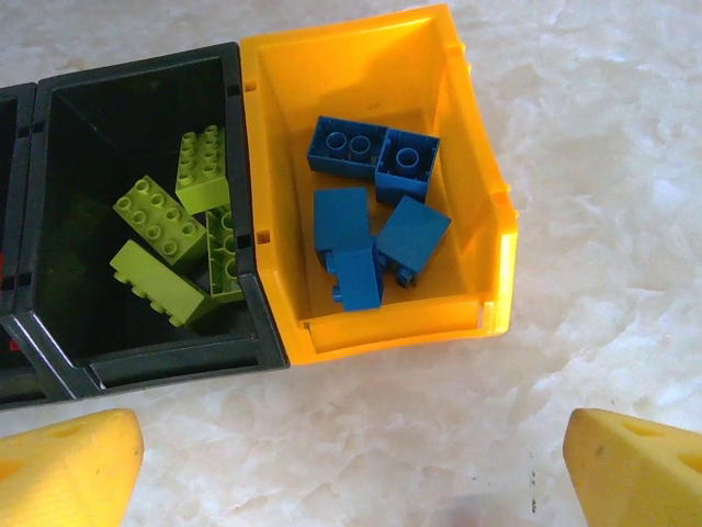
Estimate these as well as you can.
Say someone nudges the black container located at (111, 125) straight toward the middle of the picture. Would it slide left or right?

right

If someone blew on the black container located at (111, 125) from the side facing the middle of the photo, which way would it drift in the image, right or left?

left

